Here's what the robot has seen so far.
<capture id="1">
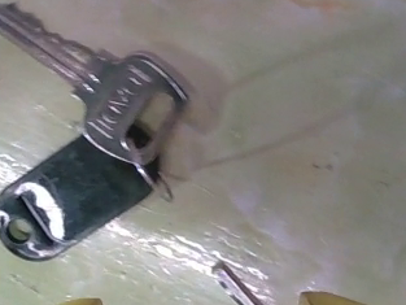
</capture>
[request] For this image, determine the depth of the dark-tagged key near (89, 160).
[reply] Approximately 0.125 m.
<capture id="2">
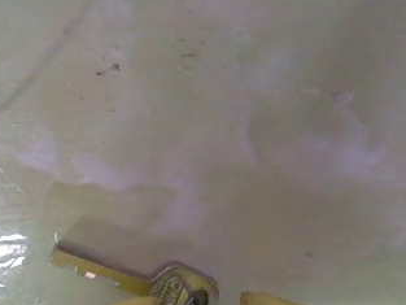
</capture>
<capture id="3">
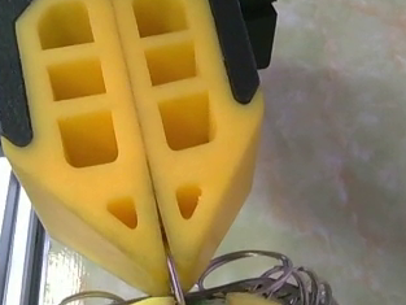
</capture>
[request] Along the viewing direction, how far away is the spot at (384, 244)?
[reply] Estimated at 0.310 m.
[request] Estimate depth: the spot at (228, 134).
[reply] That's 0.096 m.
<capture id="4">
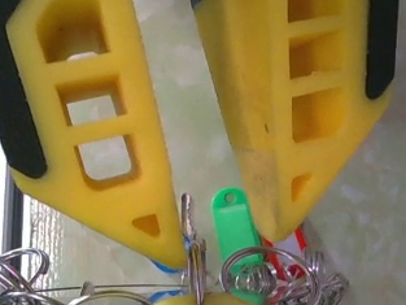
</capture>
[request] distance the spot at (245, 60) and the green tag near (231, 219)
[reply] Best guess: 0.183 m.
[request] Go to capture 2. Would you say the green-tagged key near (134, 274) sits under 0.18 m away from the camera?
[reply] yes
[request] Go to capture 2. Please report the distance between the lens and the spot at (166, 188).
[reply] Around 0.100 m.
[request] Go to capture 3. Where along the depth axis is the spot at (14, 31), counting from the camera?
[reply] Roughly 0.097 m from the viewpoint.
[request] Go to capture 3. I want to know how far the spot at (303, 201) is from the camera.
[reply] I'd say 0.329 m.
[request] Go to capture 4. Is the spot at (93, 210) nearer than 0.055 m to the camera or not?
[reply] no
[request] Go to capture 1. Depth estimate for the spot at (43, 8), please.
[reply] Maybe 0.119 m.
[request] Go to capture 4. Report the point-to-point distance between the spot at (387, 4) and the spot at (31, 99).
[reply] My estimate is 0.064 m.
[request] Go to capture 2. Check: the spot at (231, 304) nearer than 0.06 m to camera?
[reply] no
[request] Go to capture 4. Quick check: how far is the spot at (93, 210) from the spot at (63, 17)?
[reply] Roughly 0.034 m.
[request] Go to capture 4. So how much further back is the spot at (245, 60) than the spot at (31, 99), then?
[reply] Around 0.022 m, I think.
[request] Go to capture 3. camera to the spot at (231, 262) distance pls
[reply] It's roughly 0.309 m from the lens.
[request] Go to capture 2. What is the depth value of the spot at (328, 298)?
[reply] Maybe 0.113 m.
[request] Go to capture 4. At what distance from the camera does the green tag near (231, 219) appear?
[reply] 0.275 m.
